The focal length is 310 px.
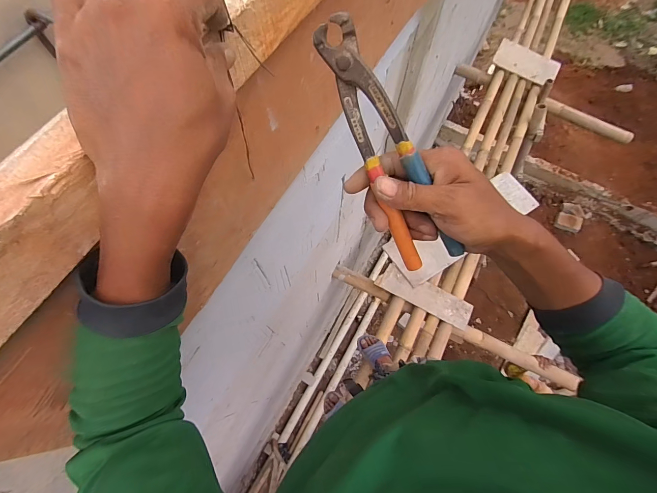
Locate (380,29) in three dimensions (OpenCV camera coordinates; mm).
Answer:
(98, -412, 607)

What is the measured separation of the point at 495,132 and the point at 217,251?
219.7 centimetres

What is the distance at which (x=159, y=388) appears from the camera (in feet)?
0.88

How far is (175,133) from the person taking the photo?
0.561 feet

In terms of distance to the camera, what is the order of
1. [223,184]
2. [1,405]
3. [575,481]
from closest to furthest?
[575,481], [1,405], [223,184]

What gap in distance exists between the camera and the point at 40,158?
0.605 feet

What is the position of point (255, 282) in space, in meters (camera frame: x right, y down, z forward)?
(-0.161, 0.080, 0.678)

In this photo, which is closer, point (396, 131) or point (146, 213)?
point (146, 213)

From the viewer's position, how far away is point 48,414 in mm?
290

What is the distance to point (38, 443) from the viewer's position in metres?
0.29

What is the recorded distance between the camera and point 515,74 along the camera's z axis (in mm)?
2164

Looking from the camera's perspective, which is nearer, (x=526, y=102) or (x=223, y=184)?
(x=223, y=184)

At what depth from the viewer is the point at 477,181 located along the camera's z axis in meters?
0.26

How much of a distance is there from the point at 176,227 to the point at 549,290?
1.135ft

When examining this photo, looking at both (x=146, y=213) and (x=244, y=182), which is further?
(x=244, y=182)

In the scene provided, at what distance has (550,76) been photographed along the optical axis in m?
2.10

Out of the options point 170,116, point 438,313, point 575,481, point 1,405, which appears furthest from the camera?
point 438,313

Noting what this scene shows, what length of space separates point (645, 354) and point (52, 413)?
58.2 centimetres

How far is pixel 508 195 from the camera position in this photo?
6.134ft

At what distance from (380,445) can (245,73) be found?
0.35m

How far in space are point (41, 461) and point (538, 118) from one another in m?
2.58

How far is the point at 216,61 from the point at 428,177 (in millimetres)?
186

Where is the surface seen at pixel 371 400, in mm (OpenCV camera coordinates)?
(60, 220, 437)
